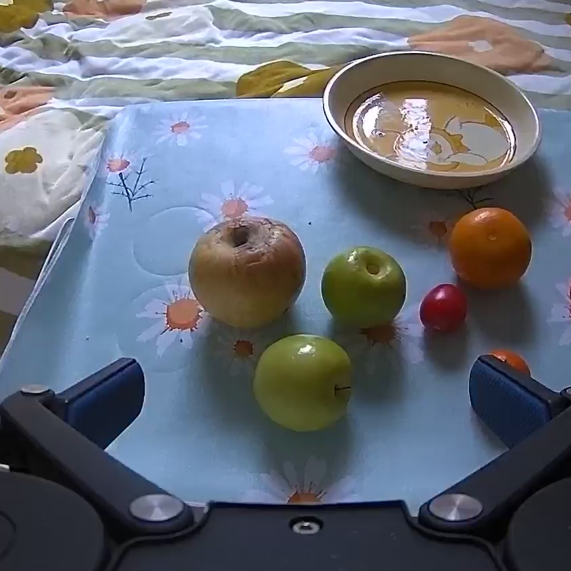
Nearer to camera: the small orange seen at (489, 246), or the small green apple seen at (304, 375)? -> small green apple
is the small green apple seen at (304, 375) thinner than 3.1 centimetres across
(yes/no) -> No.
